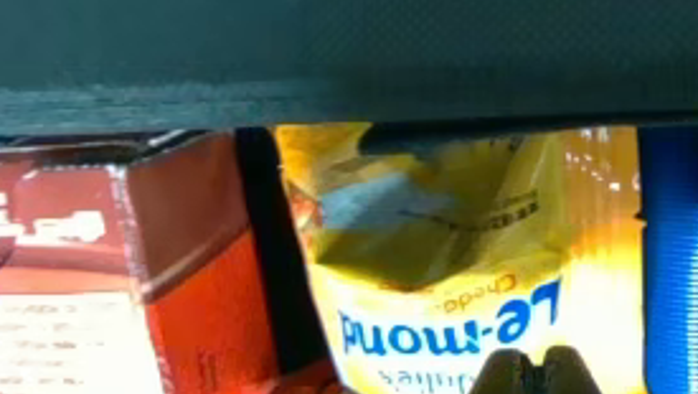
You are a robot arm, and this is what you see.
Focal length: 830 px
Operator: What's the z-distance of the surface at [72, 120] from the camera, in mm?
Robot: 101 mm.
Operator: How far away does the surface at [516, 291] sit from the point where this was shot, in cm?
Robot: 11.3 cm.
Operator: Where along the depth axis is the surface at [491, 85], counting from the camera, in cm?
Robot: 8.4 cm.
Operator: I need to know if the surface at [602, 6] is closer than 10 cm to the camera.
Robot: Yes.
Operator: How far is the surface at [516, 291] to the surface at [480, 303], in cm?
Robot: 0.5 cm.
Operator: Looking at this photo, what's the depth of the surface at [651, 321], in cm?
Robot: 12.7 cm.
